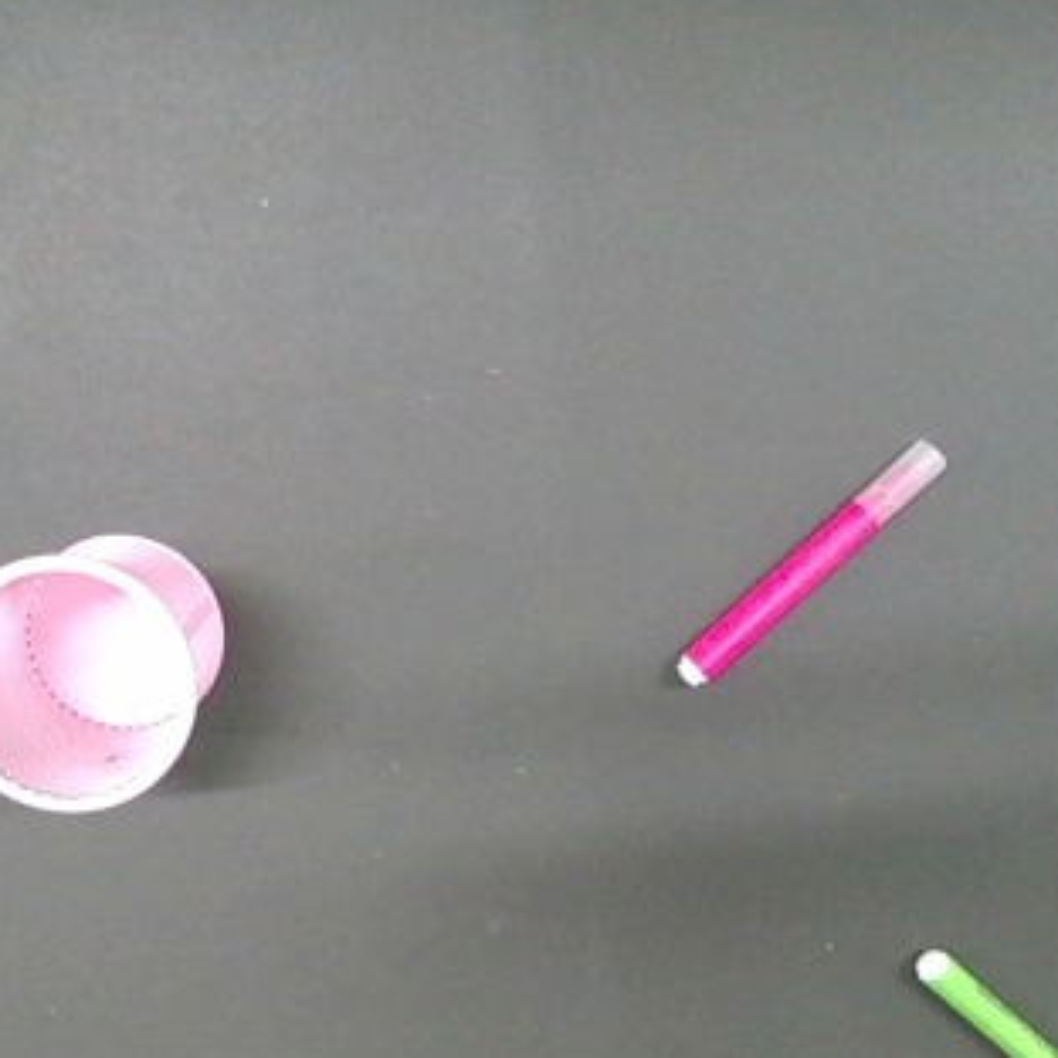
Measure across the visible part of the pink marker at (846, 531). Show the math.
Real size ≈ 13.6 cm
Endpoints: (683, 679), (937, 450)
Size in pixels = sqrt((937 - 683)^2 + (679 - 450)^2) = 342 px
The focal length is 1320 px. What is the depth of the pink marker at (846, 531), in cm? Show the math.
Depth = focal length * real size / size in pixels = 1320 * 13.6 / 342 = 52.5 cm
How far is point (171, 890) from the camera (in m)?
0.57
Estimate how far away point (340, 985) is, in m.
0.58
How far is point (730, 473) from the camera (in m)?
0.53
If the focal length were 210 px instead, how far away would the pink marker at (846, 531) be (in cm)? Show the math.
Depth = focal length * real size / size in pixels = 210 * 13.6 / 342 = 8.4 cm
